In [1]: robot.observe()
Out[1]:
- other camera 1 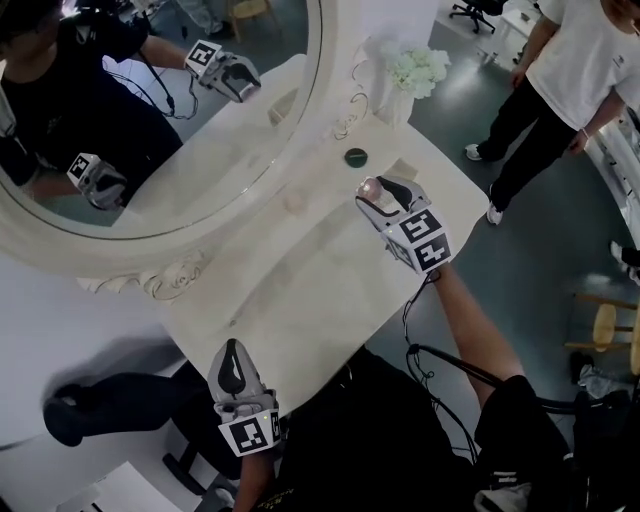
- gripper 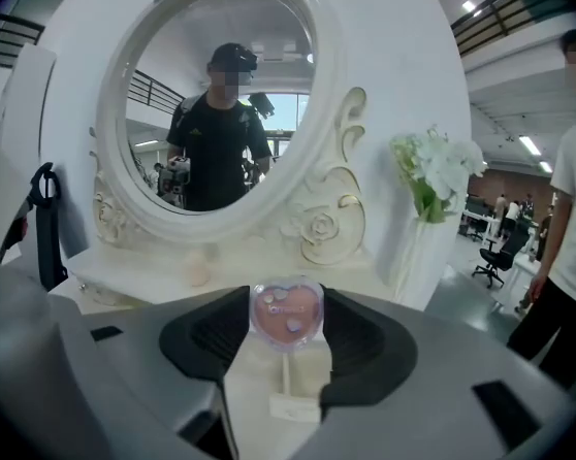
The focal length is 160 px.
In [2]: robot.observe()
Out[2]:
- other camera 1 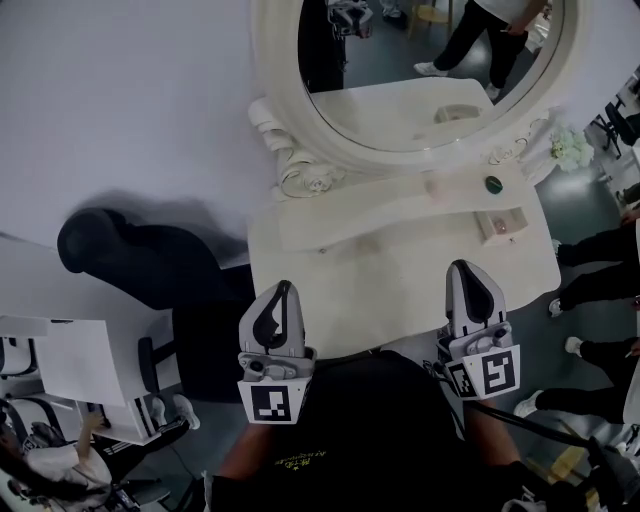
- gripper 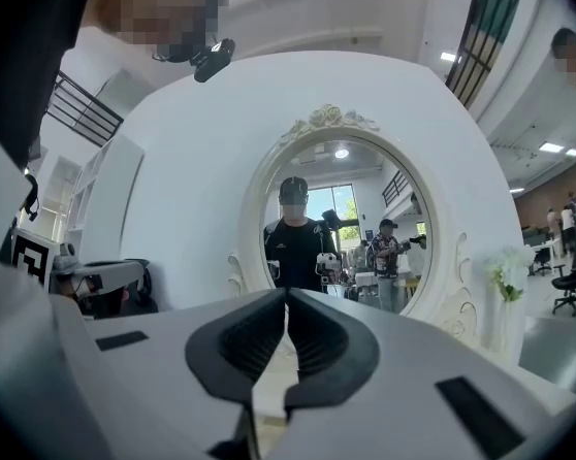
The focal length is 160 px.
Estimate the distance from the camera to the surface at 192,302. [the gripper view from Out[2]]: around 47.9 centimeters
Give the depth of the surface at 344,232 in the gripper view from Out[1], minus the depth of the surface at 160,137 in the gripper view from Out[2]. -52.6 centimeters
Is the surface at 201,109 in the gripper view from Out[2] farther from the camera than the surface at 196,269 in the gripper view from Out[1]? yes
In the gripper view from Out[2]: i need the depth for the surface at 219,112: around 64.2 centimeters
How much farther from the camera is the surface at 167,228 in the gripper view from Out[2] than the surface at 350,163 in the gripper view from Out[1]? 34.8 centimeters
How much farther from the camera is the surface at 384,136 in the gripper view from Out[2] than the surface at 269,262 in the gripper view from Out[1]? 6.0 centimeters
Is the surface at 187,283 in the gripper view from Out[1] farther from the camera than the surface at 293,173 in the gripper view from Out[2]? no
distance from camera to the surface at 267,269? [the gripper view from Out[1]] around 28.9 centimeters
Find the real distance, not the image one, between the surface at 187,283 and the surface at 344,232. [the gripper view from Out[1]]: around 28.7 centimeters
